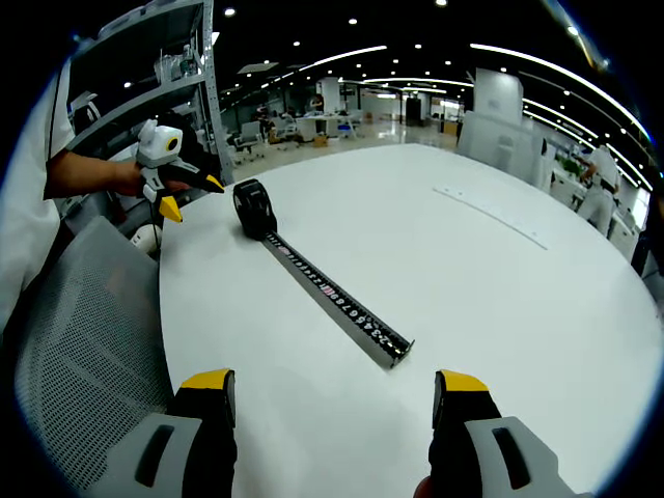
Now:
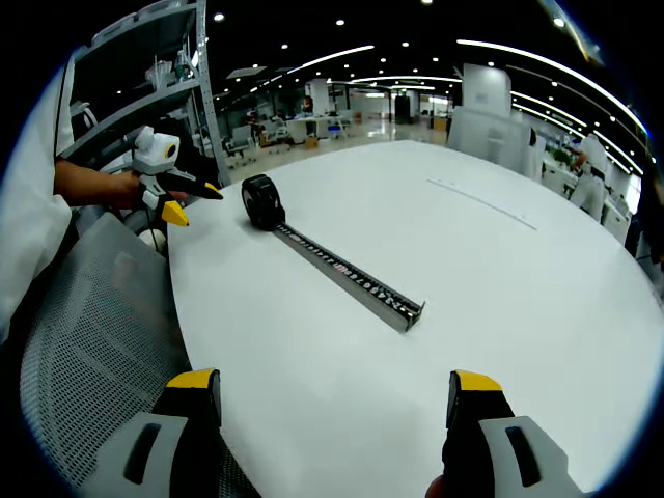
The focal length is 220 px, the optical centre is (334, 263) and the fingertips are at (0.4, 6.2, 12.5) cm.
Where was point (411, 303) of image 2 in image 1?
[399, 338]
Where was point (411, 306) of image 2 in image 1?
[399, 342]
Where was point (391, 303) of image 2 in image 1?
[378, 336]
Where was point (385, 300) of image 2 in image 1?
[371, 332]
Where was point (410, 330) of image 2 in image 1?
[395, 368]
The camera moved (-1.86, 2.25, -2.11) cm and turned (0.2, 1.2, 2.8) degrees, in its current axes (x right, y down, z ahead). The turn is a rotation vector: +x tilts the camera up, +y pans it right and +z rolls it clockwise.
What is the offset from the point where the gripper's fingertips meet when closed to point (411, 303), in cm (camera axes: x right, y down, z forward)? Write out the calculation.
Match in image 1: (399, 338)
Lens distortion: too large to triangulate
Depth ≈ 19.4 cm
Right of the camera ≈ 7.1 cm
Down from the camera ≈ 3.7 cm
Offset = (right, down, depth) - fingertips = (7.1, 3.7, 19.4) - (0.4, 6.2, 12.5) = (6.7, -2.5, 6.9) cm
Is that point where the fingertips would close? no
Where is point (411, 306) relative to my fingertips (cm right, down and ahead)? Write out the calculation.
Match in image 1: (399, 342)
Lens distortion: too large to triangulate
Depth ≈ 19.1 cm
Right of the camera ≈ 7.0 cm
Down from the camera ≈ 3.9 cm
Offset = (right, down, depth) - fingertips = (7.0, 3.9, 19.1) - (0.4, 6.2, 12.5) = (6.6, -2.3, 6.6) cm
Is that point where the fingertips would close? no
